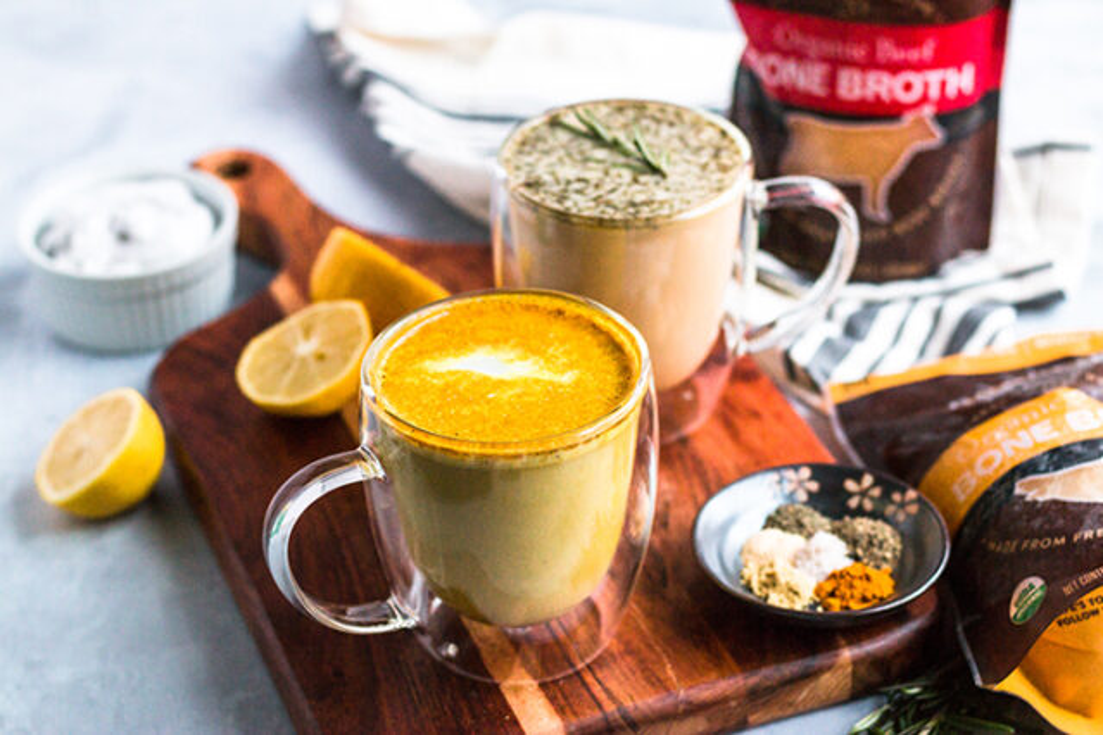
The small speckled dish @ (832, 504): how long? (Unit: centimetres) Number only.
8.7
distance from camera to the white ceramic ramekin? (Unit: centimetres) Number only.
83.8
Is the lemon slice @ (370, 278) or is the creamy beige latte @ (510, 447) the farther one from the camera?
lemon slice
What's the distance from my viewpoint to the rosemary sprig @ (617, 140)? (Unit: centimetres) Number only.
73.3
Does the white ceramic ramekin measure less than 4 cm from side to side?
No.
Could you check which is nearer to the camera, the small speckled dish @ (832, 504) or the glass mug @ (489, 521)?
glass mug
